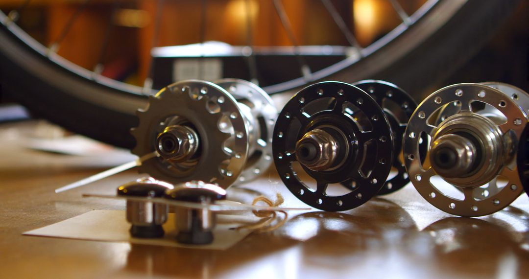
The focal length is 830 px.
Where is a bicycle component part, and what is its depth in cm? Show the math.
Pixel: (467, 149)
Opposite edges: (465, 83), (467, 215)
Span in pixels = √((467 − 465)² + (215 − 83)²) = 132 px
Actual span ≈ 7.4 cm
Distance = focal length × actual span / span in pixels = 830 × 7.4 / 132 = 46.5 cm
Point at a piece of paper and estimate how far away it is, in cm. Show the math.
Pixel: (121, 233)
Opposite edges: (22, 233), (245, 237)
Span in pixels = √((245 − 22)² + (237 − 233)²) = 223 px
Actual span ≈ 12.1 cm
Distance = focal length × actual span / span in pixels = 830 × 12.1 / 223 = 45.0 cm
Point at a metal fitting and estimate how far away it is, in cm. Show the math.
Pixel: (471, 148)
Opposite edges: (432, 137), (505, 161)
Span in pixels = √((505 − 432)² + (161 − 137)²) = 77 px
Actual span ≈ 4.3 cm
Distance = focal length × actual span / span in pixels = 830 × 4.3 / 77 = 46.4 cm
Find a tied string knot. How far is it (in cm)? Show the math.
Pixel: (267, 215)
Opposite edges: (251, 230), (283, 199)
Span in pixels = √((283 − 251)² + (230 − 199)²) = 45 px
Actual span ≈ 2.5 cm
Distance = focal length × actual span / span in pixels = 830 × 2.5 / 45 = 46.1 cm
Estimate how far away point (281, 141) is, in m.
0.510
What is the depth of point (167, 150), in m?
0.511
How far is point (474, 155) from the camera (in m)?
0.458
